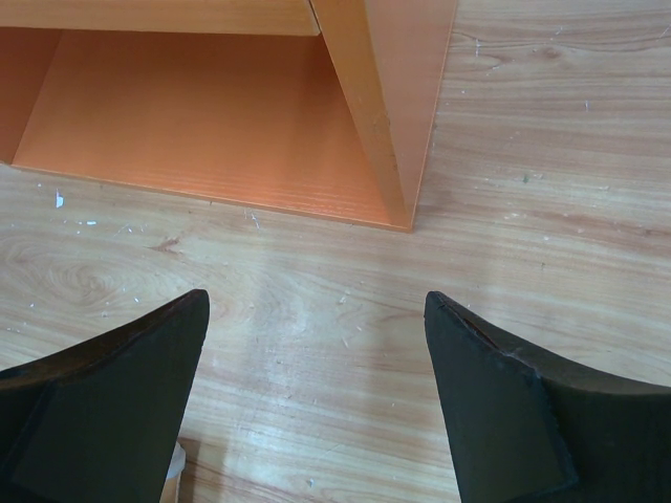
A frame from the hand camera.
Q: The surface at (229, 18) from the surface at (587, 387), distance? Don't use digits.
A: four inches
Q: What's the camera's distance to the surface at (179, 64)? Don't use digits.
A: thirteen inches
Q: At what distance from the camera does the surface at (69, 141) appear? Don't use digits.
A: thirteen inches
Q: Taking depth into account, what's the distance between the surface at (345, 209) and the surface at (371, 289)? Don't use digits.
A: two inches
Q: Depth check: is the surface at (345, 209) in front of the surface at (587, 387) from the camera's point of view? True or false?
A: false
Q: How far does the camera sit from the surface at (371, 289)? Don't use digits.
A: ten inches
Q: Say the depth of the surface at (229, 18). Don't use digits.
A: four inches
Q: Quick check: how far is the surface at (522, 486) from the surface at (69, 141)? Don't use digits.
A: fifteen inches
